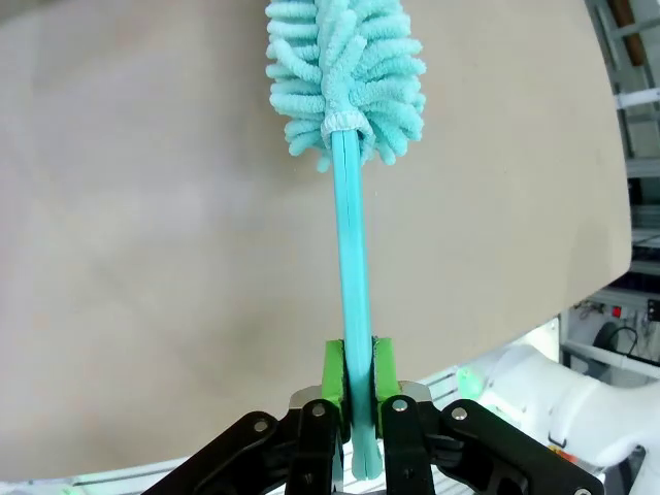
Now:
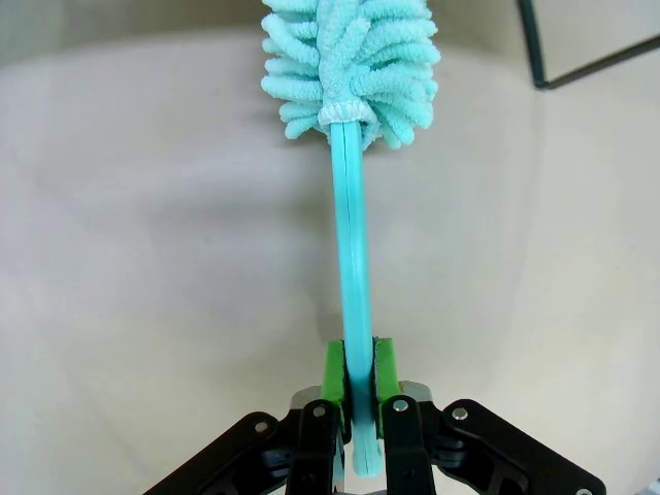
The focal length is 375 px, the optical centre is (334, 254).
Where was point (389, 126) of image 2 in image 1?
moved
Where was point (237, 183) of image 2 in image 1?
[172, 54]
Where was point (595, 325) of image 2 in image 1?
[457, 121]
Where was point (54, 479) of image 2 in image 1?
[47, 346]
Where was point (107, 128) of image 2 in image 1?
[82, 43]
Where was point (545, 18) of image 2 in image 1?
out of view
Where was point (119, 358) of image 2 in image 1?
[100, 190]
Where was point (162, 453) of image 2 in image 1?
[138, 267]
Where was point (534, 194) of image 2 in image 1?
hidden
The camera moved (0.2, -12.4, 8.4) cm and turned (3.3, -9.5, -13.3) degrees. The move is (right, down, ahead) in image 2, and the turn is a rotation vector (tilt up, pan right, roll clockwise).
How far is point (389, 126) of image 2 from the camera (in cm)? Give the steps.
In image 1: it moved, so can't triangulate
Estimated depth ≈ 13.6 cm
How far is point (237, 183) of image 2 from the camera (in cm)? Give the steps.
In image 1: (172, 54)
Lens distortion: too large to triangulate
Estimated depth ≈ 18.1 cm
